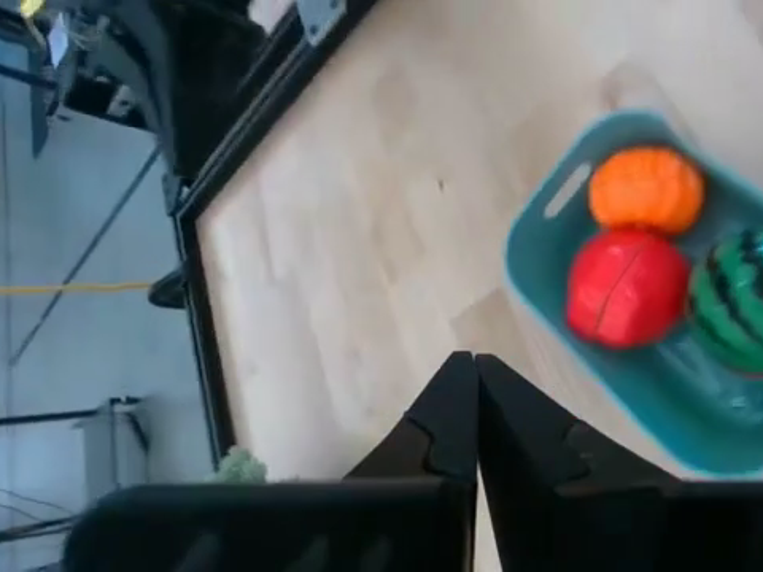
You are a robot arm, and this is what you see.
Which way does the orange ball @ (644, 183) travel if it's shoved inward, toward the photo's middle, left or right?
left
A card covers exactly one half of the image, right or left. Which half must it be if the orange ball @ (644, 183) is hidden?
right
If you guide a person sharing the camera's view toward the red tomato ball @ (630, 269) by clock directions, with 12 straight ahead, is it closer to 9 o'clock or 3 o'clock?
3 o'clock
